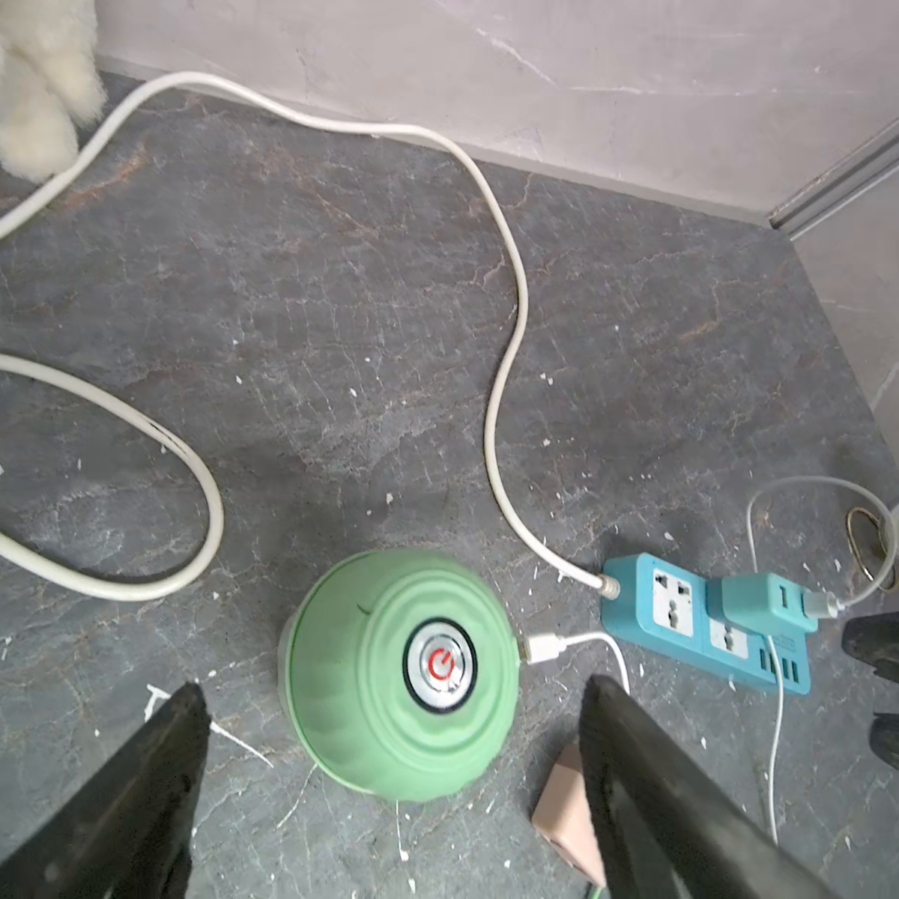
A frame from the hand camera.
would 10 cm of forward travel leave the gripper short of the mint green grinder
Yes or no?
no
